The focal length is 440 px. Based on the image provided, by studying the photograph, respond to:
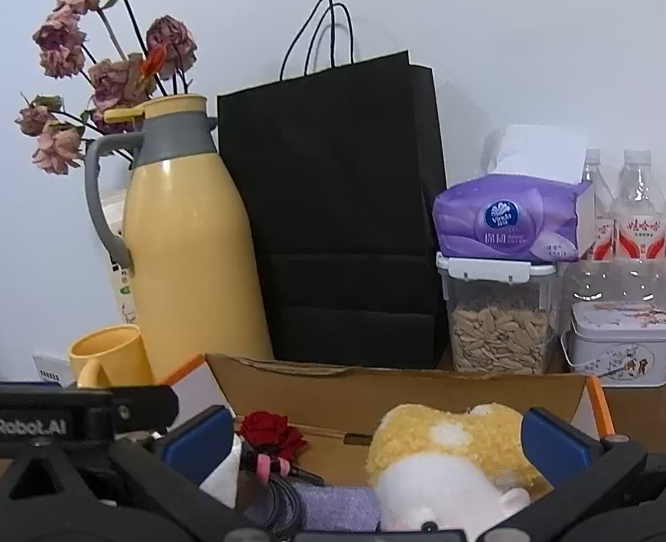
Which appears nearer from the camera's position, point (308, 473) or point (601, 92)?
point (308, 473)

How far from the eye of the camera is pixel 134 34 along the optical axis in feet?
2.115

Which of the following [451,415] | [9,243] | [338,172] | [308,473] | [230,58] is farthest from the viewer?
[9,243]

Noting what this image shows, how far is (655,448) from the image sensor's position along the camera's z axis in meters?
0.254

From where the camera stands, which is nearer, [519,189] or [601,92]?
[519,189]

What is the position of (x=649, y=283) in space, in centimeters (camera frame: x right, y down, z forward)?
(33.5, 0.7, 38.6)

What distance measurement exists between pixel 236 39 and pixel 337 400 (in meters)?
0.518

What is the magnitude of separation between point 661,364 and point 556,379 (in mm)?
169

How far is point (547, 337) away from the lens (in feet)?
1.231

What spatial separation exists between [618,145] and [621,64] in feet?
0.319

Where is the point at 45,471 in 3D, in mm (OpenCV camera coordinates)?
(-62, 40, 71)

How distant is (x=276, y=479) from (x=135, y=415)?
0.149 metres

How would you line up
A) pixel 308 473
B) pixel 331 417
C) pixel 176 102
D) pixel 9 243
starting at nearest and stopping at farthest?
1. pixel 308 473
2. pixel 331 417
3. pixel 176 102
4. pixel 9 243

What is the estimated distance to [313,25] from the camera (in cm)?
52.3

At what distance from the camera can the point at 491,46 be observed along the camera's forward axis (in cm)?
44.0

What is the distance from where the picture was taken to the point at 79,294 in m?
0.905

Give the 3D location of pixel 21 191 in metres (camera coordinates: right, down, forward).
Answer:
(-0.819, -0.221, 0.937)

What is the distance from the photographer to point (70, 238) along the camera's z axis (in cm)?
86.8

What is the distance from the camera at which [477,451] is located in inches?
7.59

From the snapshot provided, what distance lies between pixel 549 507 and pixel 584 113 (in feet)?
1.586

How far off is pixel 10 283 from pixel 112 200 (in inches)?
34.93

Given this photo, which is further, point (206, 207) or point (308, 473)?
point (206, 207)

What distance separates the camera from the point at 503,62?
44.0 centimetres
